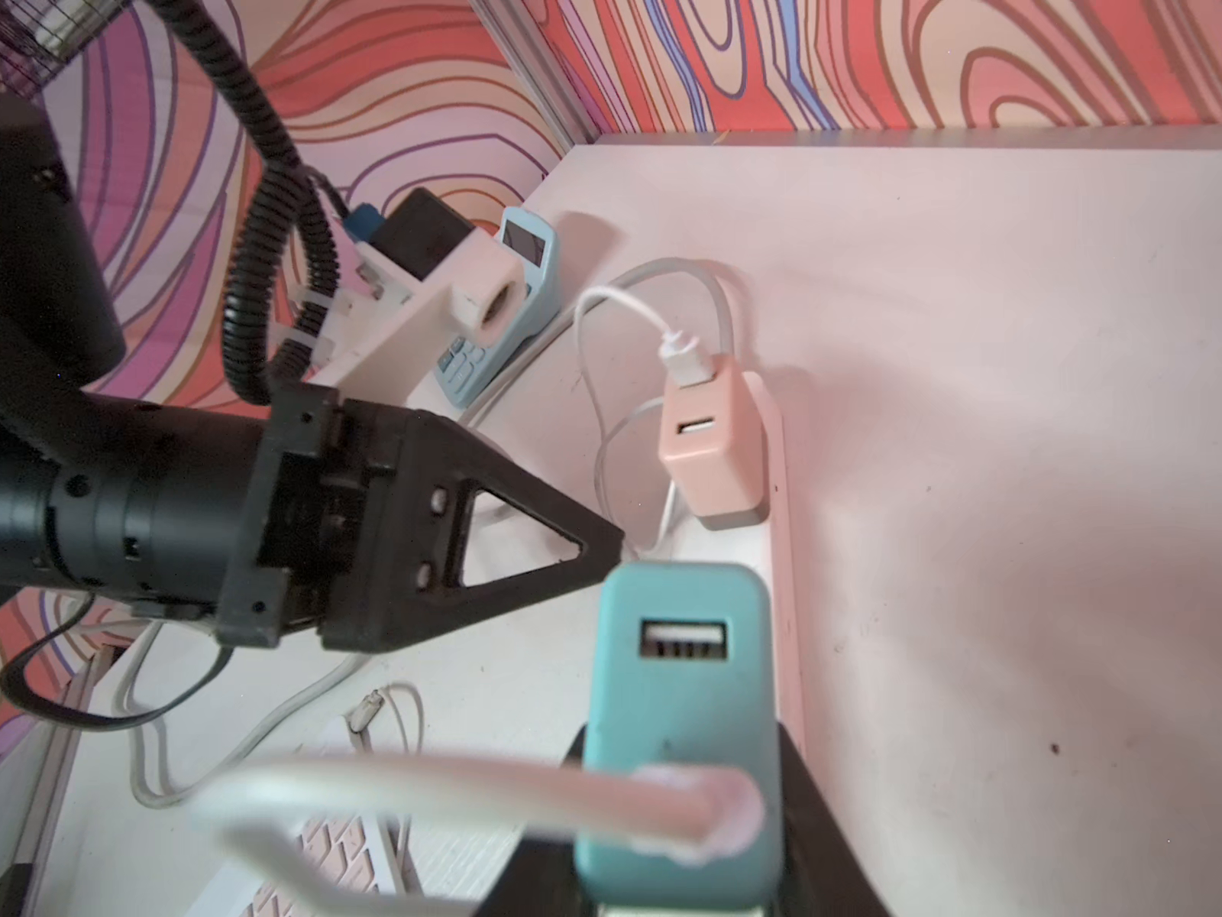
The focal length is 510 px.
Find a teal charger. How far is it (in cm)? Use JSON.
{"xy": [683, 714], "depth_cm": 7.1}
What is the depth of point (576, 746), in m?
0.087
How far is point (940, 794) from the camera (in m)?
0.145
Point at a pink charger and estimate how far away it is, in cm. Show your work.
Pixel: (712, 452)
Edges: (688, 386), (748, 524)
Apparent size = √((748 - 688)² + (524 - 386)²) = 150 px
Actual size ≈ 5.3 cm
Depth = focal length × actual size / apparent size = 510 × 5.3 / 150 = 18.0 cm
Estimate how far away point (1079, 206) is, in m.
0.220
